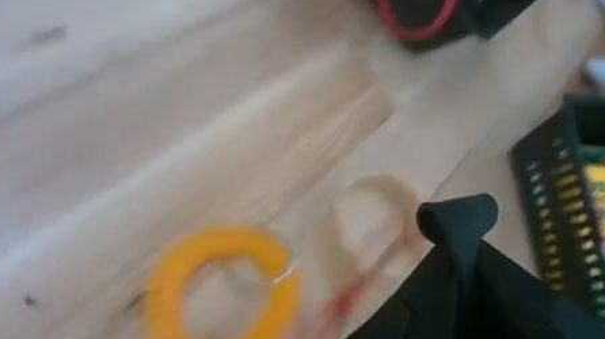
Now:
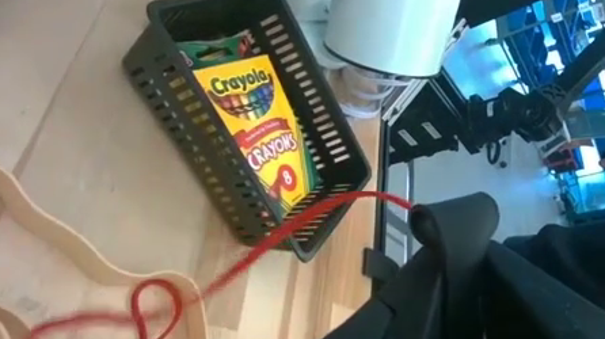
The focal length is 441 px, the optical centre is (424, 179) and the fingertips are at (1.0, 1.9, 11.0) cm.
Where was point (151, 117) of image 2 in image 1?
[516, 202]
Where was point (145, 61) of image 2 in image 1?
[538, 146]
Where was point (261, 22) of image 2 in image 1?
out of view
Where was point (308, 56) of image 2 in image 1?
out of view
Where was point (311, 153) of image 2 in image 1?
out of view
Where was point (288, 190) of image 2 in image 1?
out of view
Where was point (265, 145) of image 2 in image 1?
out of view
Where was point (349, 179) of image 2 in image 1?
out of view
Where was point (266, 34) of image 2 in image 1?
out of view
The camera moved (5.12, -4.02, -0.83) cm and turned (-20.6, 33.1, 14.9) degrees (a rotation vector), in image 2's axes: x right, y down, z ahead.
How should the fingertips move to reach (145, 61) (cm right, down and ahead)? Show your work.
Same point in image 1: (538, 146)
Lens distortion: small
Corrected for the turn = (538, 146) rotated by (20.6, -33.1, -14.9) degrees = (235, -29)
Shift in x = 235 - 145 = 90 px
Pixels from centre = 235 - 424 = -189 px
Depth = (focal length * move right - pixels from centre * move ahead) / shift = (441 * 5.12 - (-189) * (-0.83)) / 90 = (2257.92 - 156.87) / 90 = 2101.05 / 90 = 23.3 cm
Right of the camera: about -14.9 cm
Down from the camera: about -6.3 cm
Offset = (right, down, depth) - fingertips = (-14.9, -6.3, 23.3) - (1.0, 1.9, 11.0) = (-15.9, -8.2, 12.3) cm
Would closing now pinch that exact spot? no
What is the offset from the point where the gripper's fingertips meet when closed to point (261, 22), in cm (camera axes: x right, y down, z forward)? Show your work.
Same point in image 1: out of view, so can't triangulate
Depth by eye: about 30.0 cm
Right of the camera: about -11.2 cm
Down from the camera: about -10.8 cm
Offset = (right, down, depth) - fingertips = (-11.2, -10.8, 30.0) - (1.0, 1.9, 11.0) = (-12.2, -12.7, 19.0) cm
Would closing now pinch that exact spot? no
